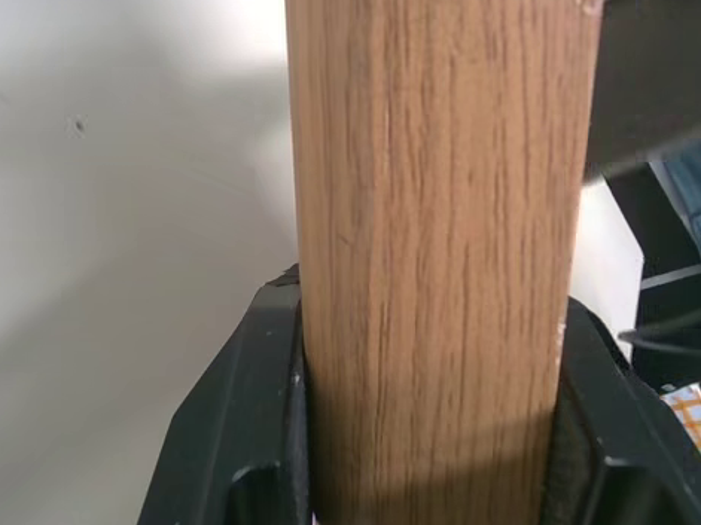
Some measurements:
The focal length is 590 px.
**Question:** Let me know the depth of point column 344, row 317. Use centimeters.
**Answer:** about 6.1 cm

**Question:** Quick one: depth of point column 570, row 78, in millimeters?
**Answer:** about 56 mm

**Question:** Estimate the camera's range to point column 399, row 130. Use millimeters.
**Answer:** about 55 mm

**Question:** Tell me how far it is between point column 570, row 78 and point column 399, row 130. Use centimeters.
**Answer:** about 1.8 cm

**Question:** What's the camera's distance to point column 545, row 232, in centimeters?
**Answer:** about 5.9 cm

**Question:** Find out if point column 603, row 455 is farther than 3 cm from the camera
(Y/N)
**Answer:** Y

